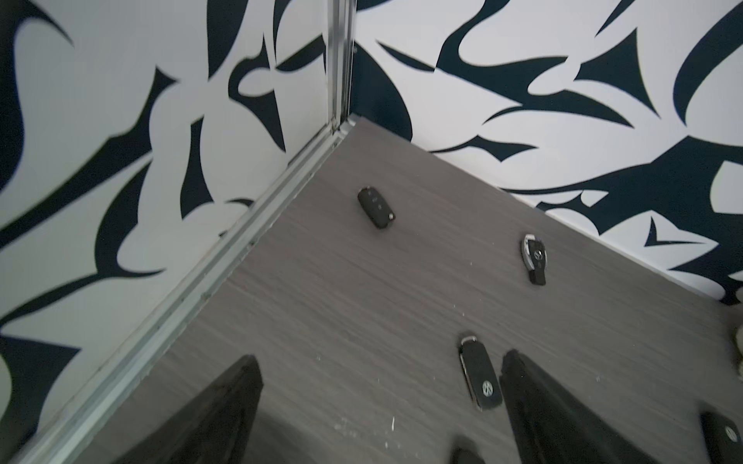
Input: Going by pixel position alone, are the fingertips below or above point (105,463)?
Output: above
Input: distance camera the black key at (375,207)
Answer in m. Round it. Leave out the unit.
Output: 0.39
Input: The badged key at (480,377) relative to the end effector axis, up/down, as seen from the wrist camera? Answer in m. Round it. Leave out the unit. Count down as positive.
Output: +0.20
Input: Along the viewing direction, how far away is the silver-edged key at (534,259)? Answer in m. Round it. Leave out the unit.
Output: 0.40
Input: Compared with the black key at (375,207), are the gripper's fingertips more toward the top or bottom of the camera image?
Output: bottom
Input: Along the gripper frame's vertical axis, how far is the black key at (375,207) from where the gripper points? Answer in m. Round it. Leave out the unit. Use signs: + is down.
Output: +0.07
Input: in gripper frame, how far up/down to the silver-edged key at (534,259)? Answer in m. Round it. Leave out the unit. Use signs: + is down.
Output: +0.14
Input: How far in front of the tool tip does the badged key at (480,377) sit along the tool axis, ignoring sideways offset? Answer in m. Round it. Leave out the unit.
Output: 0.13
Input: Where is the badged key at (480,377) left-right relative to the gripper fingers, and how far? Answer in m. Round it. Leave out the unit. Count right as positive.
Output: +0.12
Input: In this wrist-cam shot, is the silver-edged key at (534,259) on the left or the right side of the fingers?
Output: right
